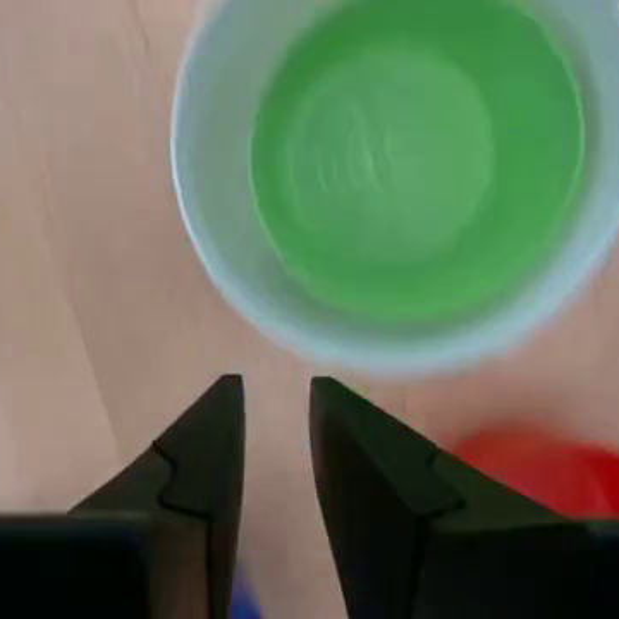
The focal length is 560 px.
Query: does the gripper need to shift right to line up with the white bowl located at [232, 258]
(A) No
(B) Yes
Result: A
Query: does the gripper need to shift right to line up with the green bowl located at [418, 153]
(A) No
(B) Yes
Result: B
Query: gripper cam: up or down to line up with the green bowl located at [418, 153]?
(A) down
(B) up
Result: B
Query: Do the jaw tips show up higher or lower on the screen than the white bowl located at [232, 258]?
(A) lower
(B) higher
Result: A
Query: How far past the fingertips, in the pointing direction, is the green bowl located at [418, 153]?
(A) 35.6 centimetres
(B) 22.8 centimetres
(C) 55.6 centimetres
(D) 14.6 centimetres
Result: D
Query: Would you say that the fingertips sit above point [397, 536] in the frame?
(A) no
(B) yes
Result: B
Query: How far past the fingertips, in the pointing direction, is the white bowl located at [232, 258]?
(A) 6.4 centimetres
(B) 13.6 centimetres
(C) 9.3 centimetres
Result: C
